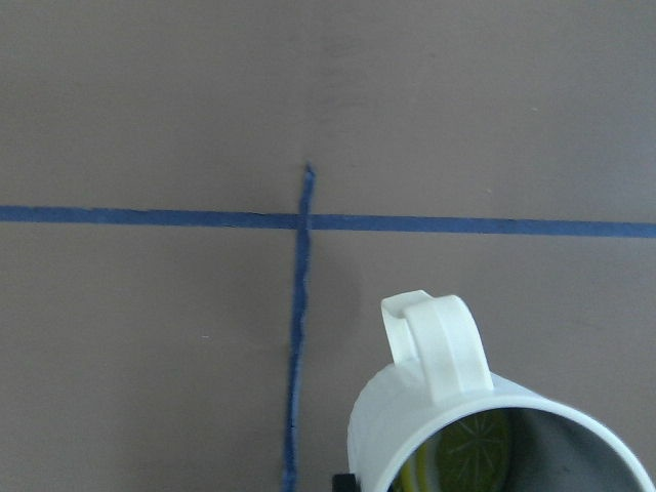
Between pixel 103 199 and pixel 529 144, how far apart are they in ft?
0.904

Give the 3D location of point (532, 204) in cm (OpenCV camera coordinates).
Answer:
(13.6, -2.9, 31.7)

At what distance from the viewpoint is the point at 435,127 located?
310 mm

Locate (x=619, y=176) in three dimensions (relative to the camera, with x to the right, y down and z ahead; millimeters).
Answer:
(197, -49, 321)

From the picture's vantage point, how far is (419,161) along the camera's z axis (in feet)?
1.017

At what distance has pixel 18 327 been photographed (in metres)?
0.292

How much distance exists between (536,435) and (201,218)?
0.712 ft

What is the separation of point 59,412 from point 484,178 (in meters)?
0.308

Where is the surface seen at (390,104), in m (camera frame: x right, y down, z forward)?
(0.040, -0.093, 0.307)

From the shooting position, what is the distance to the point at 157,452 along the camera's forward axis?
0.986ft

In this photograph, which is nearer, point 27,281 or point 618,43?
point 27,281

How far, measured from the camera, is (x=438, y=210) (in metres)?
0.312

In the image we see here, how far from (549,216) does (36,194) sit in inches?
12.89

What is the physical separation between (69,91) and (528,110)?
0.957 ft

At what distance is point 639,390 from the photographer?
1.069ft

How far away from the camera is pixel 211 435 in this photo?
0.303 metres

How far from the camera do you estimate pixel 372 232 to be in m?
0.308

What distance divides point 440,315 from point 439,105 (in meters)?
0.200

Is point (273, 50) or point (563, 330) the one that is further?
point (563, 330)

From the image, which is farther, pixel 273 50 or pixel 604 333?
pixel 604 333

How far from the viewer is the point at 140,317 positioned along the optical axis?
0.298m
